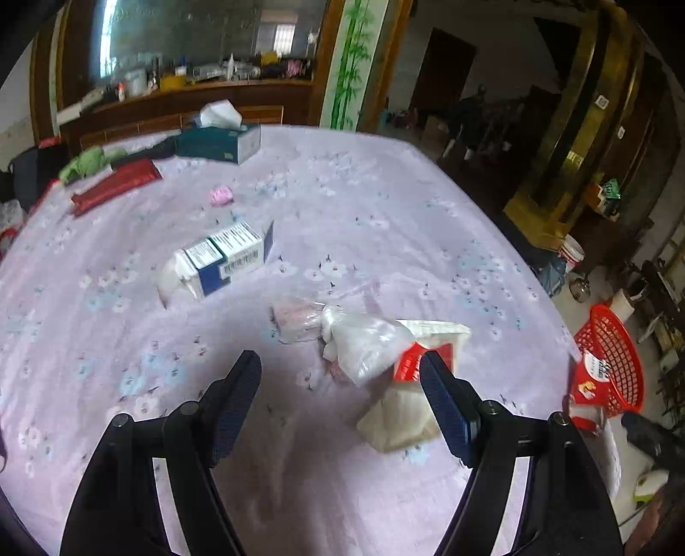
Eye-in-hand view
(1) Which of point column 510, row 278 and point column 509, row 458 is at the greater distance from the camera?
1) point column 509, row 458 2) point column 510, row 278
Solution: 2)
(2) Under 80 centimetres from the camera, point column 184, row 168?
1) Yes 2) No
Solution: 1)
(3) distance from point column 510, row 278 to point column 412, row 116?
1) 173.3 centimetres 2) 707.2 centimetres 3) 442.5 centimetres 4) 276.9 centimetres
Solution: 3)
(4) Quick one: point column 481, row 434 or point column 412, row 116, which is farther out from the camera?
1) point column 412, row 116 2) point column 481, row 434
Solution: 1)
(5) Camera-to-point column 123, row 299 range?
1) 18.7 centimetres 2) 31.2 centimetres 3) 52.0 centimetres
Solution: 1)
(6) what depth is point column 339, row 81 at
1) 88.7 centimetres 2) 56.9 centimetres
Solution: 1)
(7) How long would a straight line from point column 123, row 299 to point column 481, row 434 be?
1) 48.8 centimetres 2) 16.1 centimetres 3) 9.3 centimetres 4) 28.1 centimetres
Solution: 4)
